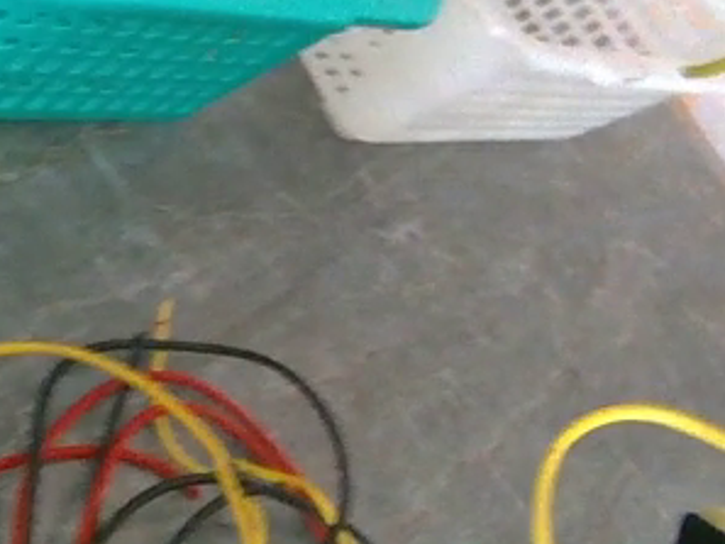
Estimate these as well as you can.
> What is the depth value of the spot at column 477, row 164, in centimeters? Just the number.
50.0
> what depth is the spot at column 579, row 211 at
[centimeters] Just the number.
54.4
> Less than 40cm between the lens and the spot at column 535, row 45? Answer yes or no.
yes
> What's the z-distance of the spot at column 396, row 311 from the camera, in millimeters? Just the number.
397
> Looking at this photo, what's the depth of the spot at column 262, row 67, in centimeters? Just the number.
32.8
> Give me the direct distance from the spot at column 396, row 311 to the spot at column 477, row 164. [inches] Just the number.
5.2
